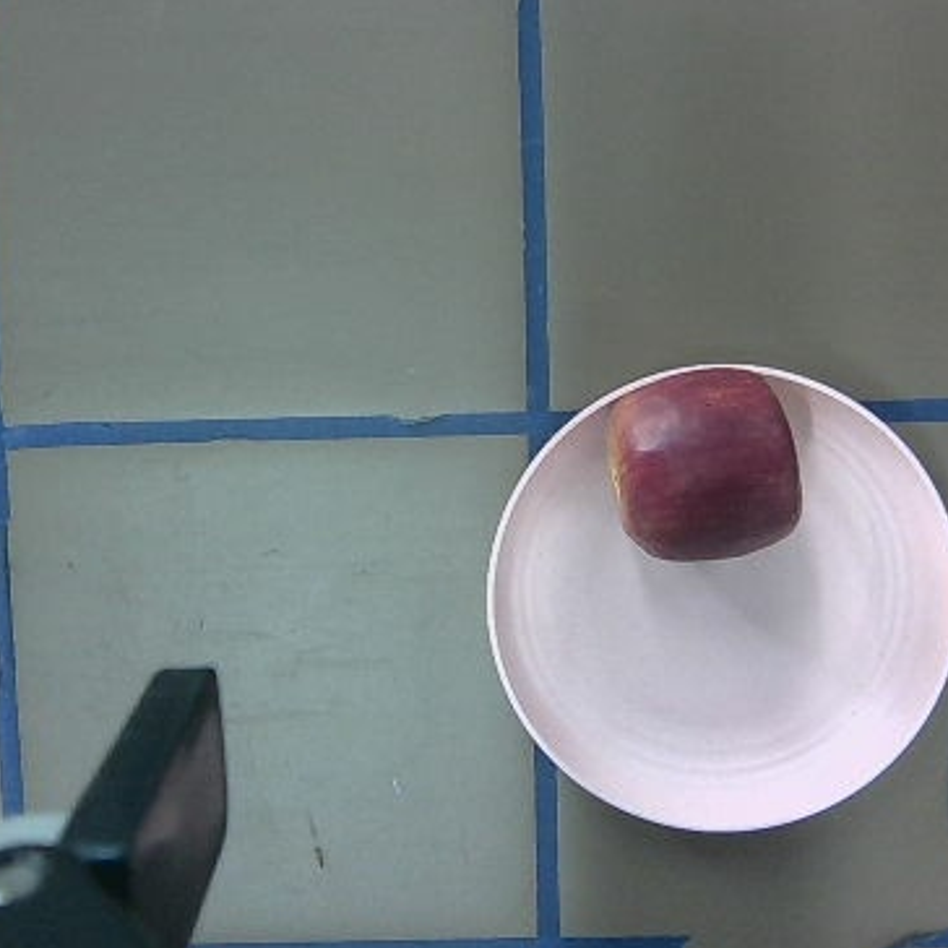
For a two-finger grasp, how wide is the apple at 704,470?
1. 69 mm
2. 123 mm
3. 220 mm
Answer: 1.
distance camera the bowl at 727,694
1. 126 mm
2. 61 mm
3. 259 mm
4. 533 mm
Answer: 4.
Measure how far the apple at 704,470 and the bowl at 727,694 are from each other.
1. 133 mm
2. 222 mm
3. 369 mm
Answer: 1.
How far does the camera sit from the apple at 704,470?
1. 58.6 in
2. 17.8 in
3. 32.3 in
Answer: 2.
